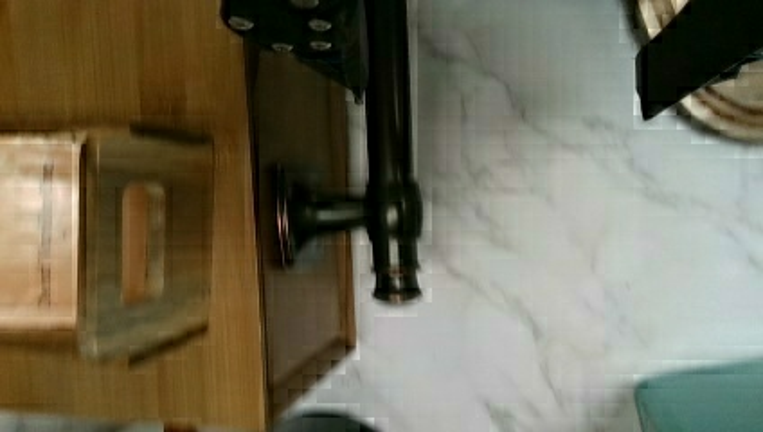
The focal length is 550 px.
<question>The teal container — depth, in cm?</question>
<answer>27.5 centimeters</answer>
